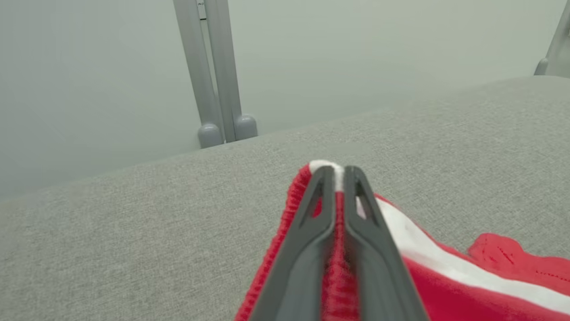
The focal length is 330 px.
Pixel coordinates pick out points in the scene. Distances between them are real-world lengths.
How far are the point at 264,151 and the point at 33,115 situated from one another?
401mm

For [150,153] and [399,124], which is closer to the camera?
[399,124]

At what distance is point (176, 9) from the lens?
20.29 inches

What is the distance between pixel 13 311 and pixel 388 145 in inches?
11.81

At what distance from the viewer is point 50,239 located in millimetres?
246

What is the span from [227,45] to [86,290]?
454mm

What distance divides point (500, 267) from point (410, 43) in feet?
2.062

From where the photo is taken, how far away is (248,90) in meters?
0.628

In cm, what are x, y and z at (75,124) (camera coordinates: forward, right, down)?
(55.2, -32.5, -5.6)

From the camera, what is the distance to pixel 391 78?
72.9 centimetres

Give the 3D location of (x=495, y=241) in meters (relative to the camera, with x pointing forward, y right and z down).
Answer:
(0.190, 0.130, 0.051)

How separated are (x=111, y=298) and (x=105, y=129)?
1.432 ft

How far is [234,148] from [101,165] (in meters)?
0.362

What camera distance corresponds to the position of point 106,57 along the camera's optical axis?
518 mm

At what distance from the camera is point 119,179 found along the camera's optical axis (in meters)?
0.304

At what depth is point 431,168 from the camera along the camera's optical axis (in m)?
0.280

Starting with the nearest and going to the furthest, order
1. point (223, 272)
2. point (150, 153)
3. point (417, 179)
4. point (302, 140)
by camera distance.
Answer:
point (223, 272) < point (417, 179) < point (302, 140) < point (150, 153)

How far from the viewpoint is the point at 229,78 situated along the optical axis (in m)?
0.603

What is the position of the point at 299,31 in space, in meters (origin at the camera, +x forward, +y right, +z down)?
(0.598, 0.027, -0.234)

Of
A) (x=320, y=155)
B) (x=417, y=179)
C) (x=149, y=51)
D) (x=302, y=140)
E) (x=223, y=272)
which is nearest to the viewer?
(x=223, y=272)

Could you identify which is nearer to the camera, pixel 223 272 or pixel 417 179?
pixel 223 272

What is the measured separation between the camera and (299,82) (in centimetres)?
65.4

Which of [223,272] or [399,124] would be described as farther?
[399,124]
